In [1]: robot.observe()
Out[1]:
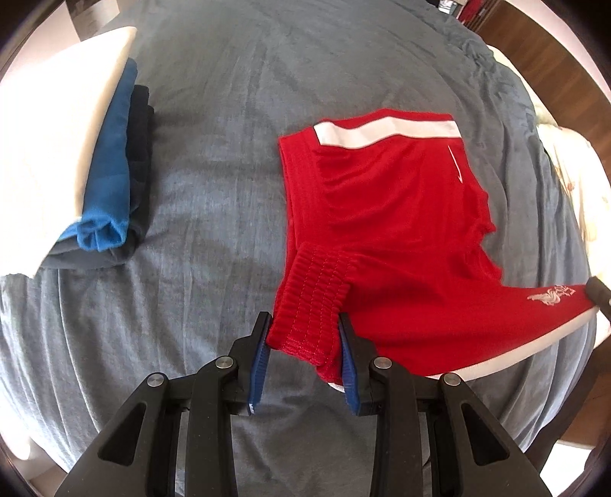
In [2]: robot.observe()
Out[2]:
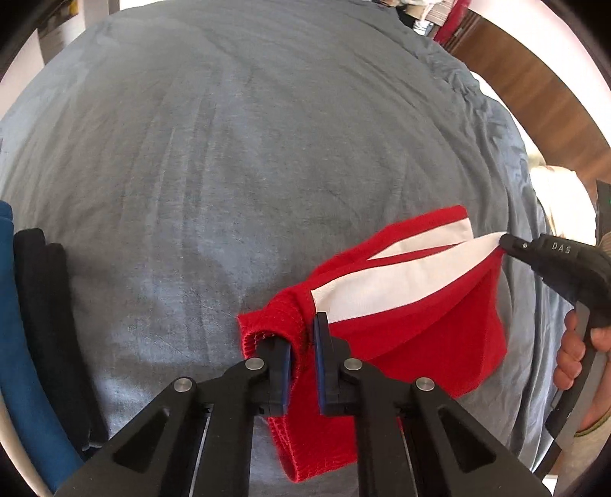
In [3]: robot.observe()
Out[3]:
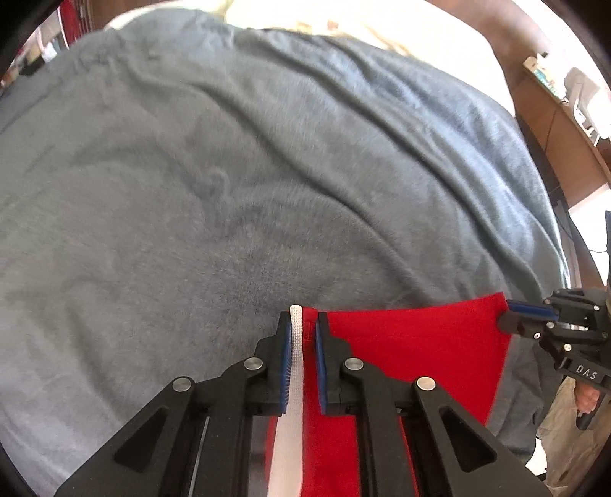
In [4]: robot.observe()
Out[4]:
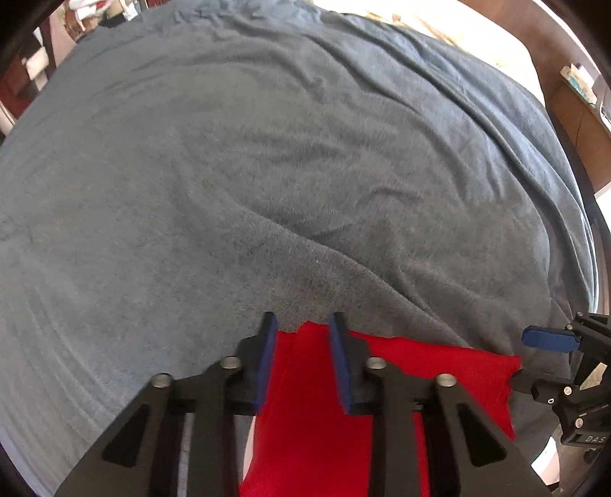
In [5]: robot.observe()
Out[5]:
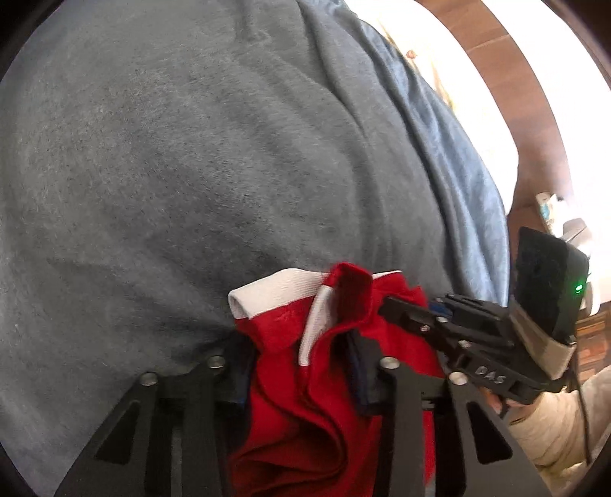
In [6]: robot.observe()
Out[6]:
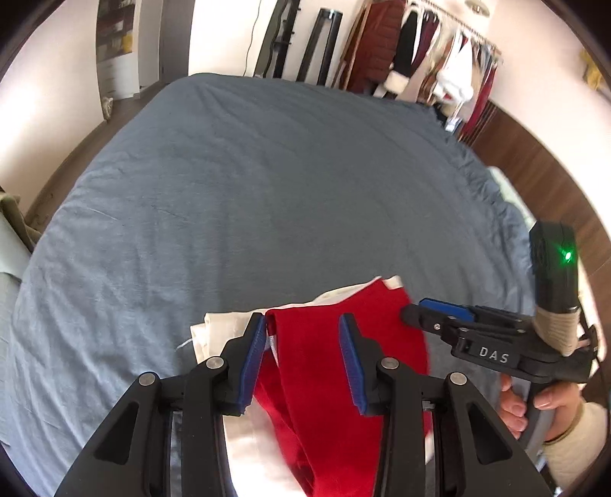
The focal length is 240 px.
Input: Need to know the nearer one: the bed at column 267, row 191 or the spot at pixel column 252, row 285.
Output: spot at pixel column 252, row 285
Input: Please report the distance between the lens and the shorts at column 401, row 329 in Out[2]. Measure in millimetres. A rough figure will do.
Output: 155
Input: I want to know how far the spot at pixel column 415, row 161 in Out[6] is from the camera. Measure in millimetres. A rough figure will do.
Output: 721
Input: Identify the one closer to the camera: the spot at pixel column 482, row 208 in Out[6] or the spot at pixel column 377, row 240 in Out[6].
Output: spot at pixel column 377, row 240 in Out[6]
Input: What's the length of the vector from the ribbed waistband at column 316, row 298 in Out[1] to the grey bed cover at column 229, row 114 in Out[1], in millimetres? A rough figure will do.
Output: 248
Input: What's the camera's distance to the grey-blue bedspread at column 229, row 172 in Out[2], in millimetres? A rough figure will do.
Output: 188
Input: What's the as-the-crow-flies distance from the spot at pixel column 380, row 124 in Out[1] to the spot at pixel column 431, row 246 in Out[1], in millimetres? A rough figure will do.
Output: 163
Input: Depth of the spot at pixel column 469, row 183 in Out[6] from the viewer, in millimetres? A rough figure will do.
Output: 773
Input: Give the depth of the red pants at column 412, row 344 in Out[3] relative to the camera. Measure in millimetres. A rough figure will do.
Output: 139
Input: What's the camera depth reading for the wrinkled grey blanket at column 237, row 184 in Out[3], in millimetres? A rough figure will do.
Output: 180
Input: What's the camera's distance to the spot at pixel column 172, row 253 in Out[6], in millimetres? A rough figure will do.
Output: 339
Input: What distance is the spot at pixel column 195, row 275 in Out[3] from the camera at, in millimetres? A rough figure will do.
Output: 153
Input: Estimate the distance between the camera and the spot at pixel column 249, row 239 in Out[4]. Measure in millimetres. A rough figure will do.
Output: 158
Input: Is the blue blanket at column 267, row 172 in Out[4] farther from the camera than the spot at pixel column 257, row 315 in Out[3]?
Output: Yes
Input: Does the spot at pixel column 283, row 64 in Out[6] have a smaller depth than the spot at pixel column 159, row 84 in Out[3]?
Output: No
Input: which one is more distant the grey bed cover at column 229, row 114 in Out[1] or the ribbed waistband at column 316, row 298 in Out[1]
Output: grey bed cover
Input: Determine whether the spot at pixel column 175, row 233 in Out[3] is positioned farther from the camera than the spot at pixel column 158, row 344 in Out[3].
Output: Yes
